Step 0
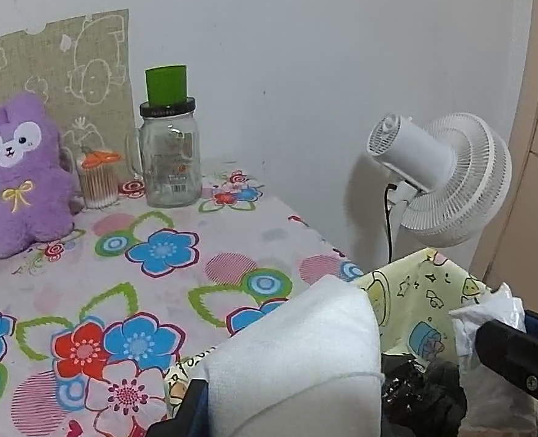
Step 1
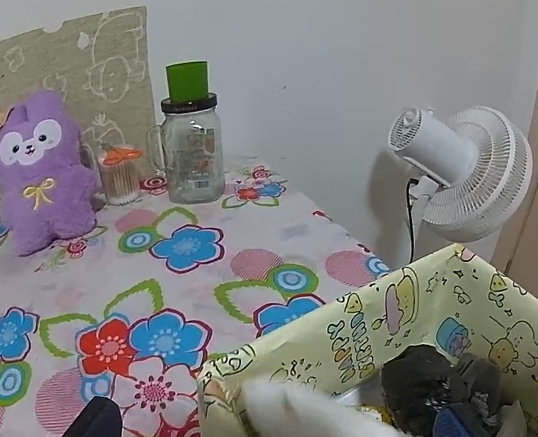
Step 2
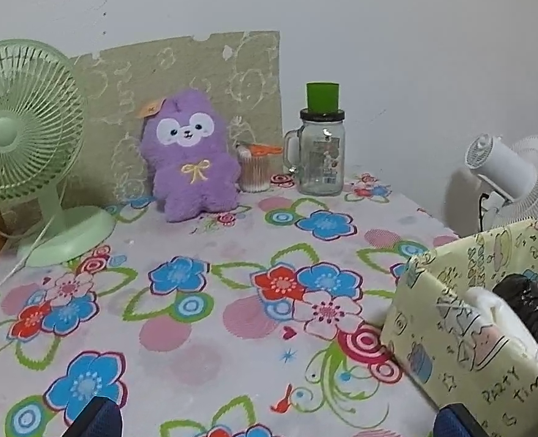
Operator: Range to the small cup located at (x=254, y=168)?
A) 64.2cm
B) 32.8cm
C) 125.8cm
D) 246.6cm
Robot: A
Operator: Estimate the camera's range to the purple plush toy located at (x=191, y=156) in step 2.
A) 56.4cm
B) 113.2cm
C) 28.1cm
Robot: A
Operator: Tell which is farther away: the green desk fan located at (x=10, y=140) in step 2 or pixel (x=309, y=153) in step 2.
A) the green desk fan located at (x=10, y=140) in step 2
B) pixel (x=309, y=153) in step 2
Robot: B
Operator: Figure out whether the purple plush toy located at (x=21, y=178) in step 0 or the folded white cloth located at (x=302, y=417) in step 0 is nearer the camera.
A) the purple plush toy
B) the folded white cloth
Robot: B
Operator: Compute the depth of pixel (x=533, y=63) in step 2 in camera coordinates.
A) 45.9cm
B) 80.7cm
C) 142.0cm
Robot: B
